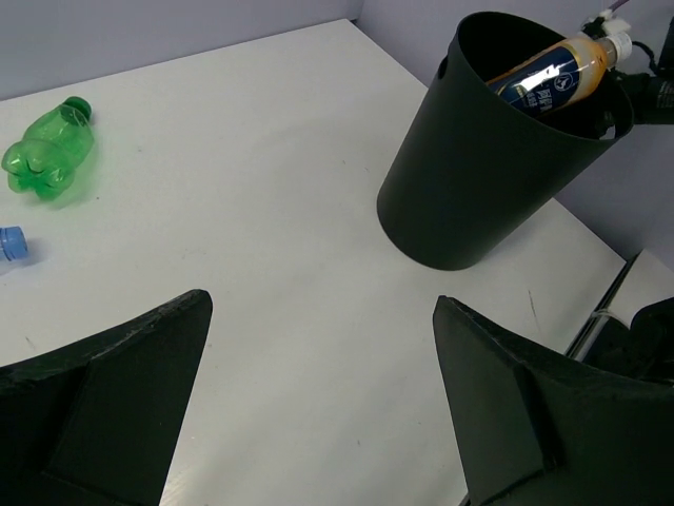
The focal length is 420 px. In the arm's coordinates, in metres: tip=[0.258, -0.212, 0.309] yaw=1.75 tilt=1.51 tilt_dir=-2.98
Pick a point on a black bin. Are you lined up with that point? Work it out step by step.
Black bin: at (478, 163)
Going straight down, the gripper lands at: (246, 454)
Error right in the image ≈ 0.179 m
Error up in the image ≈ 0.241 m
Image right, in the arm's axes = (cos(yaw), sin(yaw)) = (cos(1.75), sin(1.75)) = (-0.178, 0.984)
Image up, in the arm's axes = (-sin(yaw), cos(yaw)) = (-0.984, -0.178)
Move = error right * image right + error up * image up = 0.179 * (-0.178, 0.984) + 0.241 * (-0.984, -0.178) = (-0.269, 0.133) m
Goal = tip + move = (0.258, -0.212) + (-0.269, 0.133) = (-0.011, -0.079) m
Length of the move = sqrt((-0.269)^2 + 0.133^2) = 0.300 m
Lined up (within 0.02 m)? 0.300 >= 0.02, so no
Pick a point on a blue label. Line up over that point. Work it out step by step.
Blue label: at (546, 83)
Going straight down, the gripper lands at: (246, 454)
Error right in the image ≈ 0.235 m
Error up in the image ≈ 0.310 m
Image right, in the arm's axes = (cos(yaw), sin(yaw)) = (cos(1.75), sin(1.75)) = (-0.178, 0.984)
Image up, in the arm's axes = (-sin(yaw), cos(yaw)) = (-0.984, -0.178)
Move = error right * image right + error up * image up = 0.235 * (-0.178, 0.984) + 0.310 * (-0.984, -0.178) = (-0.347, 0.176) m
Goal = tip + move = (0.258, -0.212) + (-0.347, 0.176) = (-0.089, -0.036) m
Length of the move = sqrt((-0.347)^2 + 0.176^2) = 0.389 m
Lined up to begin with (within 0.02 m)? 0.389 >= 0.02, so no
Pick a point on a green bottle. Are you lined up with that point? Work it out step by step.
Green bottle: at (40, 163)
Going straight down, the gripper lands at: (246, 454)
Error right in the image ≈ -0.244 m
Error up in the image ≈ 0.241 m
Image right, in the arm's axes = (cos(yaw), sin(yaw)) = (cos(1.75), sin(1.75)) = (-0.178, 0.984)
Image up, in the arm's axes = (-sin(yaw), cos(yaw)) = (-0.984, -0.178)
Move = error right * image right + error up * image up = -0.244 * (-0.178, 0.984) + 0.241 * (-0.984, -0.178) = (-0.194, -0.283) m
Goal = tip + move = (0.258, -0.212) + (-0.194, -0.283) = (0.064, -0.495) m
Length of the move = sqrt((-0.194)^2 + (-0.283)^2) = 0.343 m
Lined up (within 0.02 m)? 0.343 >= 0.02, so no
